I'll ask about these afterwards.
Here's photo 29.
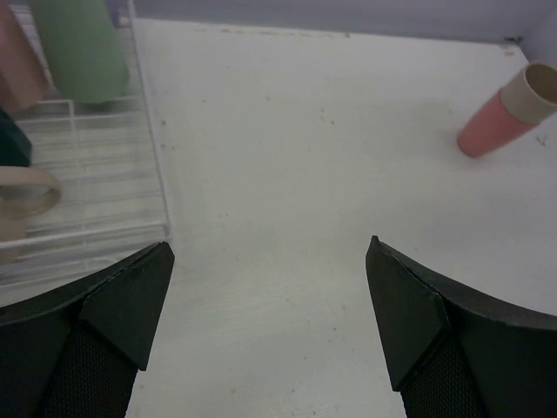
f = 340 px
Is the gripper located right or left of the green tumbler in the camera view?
right
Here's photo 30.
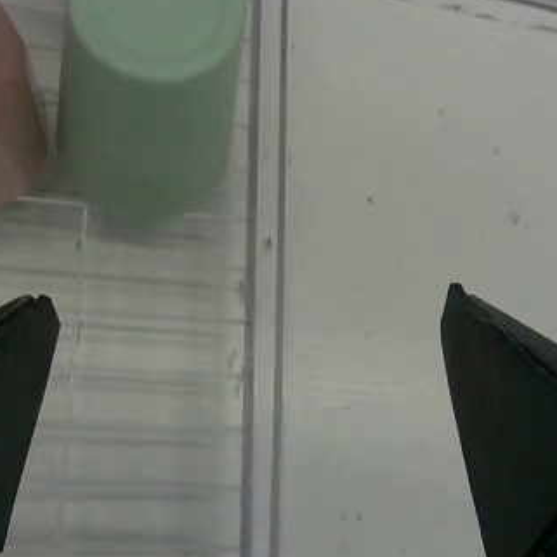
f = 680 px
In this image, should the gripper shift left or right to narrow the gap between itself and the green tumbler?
left
